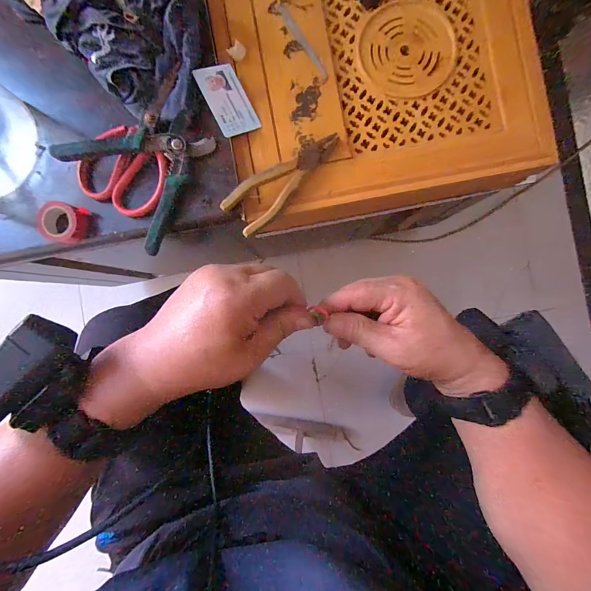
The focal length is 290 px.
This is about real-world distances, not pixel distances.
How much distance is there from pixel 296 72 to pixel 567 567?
556mm

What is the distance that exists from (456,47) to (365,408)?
71.7 cm

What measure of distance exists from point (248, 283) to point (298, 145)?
0.883 ft

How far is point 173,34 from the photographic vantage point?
0.338 meters

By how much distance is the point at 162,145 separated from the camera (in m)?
0.343

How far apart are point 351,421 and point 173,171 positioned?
2.246 feet

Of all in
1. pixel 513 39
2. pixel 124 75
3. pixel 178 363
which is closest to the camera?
pixel 178 363

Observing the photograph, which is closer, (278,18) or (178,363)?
(178,363)

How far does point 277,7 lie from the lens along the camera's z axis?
0.379 meters

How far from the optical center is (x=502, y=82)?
0.378 meters

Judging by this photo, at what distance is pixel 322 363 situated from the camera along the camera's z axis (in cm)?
76.0

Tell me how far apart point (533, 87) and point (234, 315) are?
49.0 centimetres

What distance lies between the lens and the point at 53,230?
35.9 centimetres

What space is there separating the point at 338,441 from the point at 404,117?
71.7 cm

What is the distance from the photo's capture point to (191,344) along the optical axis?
0.591ft

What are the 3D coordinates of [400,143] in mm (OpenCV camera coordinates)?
(141, -203, 381)

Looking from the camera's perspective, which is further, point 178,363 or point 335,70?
point 335,70

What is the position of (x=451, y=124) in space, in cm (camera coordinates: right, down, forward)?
(20.7, -22.7, 38.1)

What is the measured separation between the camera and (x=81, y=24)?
1.077ft

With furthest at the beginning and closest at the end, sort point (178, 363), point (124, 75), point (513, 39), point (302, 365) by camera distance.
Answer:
point (302, 365) > point (513, 39) > point (124, 75) > point (178, 363)

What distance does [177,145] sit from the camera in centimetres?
34.6

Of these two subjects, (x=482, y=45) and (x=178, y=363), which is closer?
(x=178, y=363)

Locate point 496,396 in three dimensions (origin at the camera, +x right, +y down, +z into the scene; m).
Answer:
(0.154, 0.078, 0.219)
